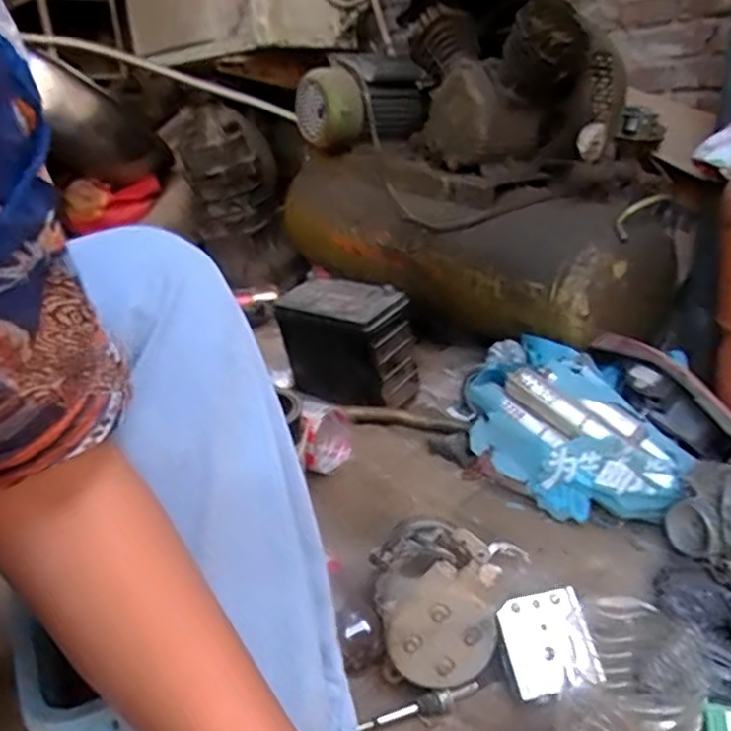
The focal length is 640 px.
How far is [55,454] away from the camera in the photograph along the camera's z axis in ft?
1.038

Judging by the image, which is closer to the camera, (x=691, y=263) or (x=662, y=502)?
(x=662, y=502)

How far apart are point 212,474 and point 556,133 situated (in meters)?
1.073

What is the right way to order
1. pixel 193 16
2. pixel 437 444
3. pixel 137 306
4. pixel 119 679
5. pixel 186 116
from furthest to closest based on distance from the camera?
pixel 193 16
pixel 186 116
pixel 437 444
pixel 137 306
pixel 119 679

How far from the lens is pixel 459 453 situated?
1029 mm

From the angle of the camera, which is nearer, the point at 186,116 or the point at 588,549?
the point at 588,549

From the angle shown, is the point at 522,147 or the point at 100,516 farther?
the point at 522,147

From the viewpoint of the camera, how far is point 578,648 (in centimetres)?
61.3

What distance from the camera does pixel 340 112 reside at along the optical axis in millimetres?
1444

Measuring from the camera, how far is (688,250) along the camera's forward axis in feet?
4.287

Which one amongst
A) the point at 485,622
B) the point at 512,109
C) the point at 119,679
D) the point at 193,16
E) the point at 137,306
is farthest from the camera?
the point at 193,16

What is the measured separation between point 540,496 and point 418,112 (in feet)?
3.407

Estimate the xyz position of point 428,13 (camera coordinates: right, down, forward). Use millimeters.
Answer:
(122, -678, 1234)

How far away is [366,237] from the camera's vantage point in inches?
56.36

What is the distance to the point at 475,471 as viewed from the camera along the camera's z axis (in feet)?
3.281

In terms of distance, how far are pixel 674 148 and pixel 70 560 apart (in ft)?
4.489

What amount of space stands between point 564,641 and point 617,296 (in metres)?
0.607

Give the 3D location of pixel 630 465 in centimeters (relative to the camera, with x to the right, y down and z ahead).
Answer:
(35.0, 13.1, 83.3)

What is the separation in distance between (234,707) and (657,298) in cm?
97.8

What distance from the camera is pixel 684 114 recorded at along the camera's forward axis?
1.322m

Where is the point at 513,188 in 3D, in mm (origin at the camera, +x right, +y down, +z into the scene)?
(278, -331, 1196)

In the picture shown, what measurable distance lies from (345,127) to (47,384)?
1.289m

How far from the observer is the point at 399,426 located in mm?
1136
